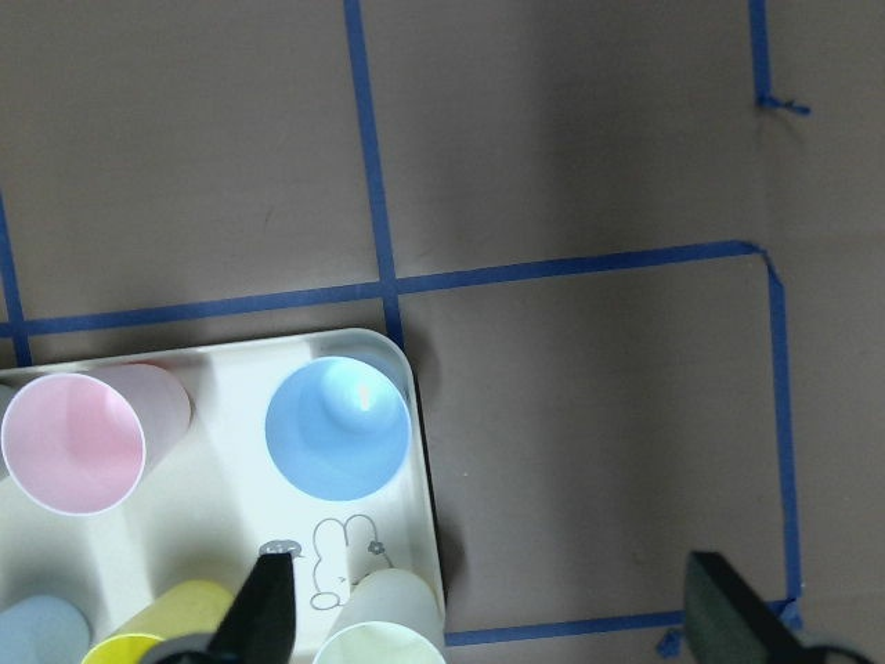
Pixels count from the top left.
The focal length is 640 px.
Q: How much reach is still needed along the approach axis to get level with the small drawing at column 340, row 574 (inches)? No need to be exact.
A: 10 inches
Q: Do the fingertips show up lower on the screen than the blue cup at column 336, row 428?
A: yes
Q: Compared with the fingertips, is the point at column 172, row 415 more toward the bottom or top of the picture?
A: top
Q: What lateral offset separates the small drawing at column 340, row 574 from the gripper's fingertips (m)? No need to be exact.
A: left 0.08 metres
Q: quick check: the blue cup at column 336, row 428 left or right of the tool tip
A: left
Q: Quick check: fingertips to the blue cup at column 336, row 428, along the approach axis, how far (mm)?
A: 243 millimetres
